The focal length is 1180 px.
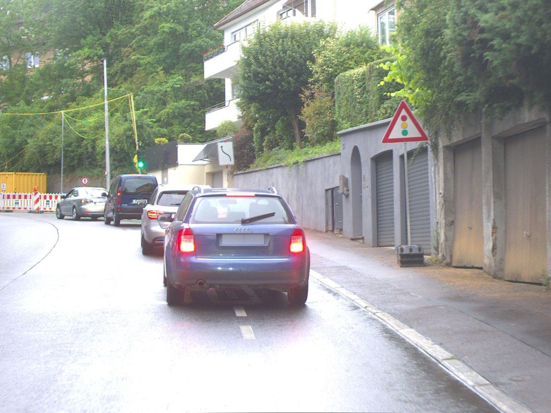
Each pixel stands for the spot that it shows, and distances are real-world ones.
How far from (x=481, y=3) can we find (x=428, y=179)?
26.7ft

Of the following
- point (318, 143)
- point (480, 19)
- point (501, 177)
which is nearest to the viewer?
point (480, 19)

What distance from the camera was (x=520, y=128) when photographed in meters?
16.2

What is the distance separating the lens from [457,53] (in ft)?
50.5

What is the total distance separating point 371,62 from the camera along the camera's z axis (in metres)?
36.6

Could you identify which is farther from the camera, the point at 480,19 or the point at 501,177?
the point at 501,177

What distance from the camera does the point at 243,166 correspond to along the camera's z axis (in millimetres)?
46520

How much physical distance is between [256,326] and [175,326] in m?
0.91

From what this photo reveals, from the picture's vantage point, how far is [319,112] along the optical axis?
3647 cm

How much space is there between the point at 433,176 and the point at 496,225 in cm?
487

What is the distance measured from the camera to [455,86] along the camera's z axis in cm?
1687

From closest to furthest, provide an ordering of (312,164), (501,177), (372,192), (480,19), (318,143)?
(480,19), (501,177), (372,192), (312,164), (318,143)

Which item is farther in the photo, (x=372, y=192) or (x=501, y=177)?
(x=372, y=192)

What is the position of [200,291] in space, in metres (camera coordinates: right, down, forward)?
(-0.86, 0.98, 13.70)

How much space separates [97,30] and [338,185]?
5167 centimetres

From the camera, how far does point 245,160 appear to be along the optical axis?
146 ft

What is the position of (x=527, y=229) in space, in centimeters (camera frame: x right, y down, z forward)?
(355, 32, 1658)

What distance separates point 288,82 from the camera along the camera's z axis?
4025 centimetres

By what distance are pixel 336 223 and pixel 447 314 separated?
1866 cm

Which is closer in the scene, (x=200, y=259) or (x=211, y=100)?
(x=200, y=259)

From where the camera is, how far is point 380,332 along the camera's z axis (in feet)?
40.0

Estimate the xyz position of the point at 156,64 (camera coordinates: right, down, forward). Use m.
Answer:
(-7.13, -8.43, 70.59)

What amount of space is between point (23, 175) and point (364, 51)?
130ft
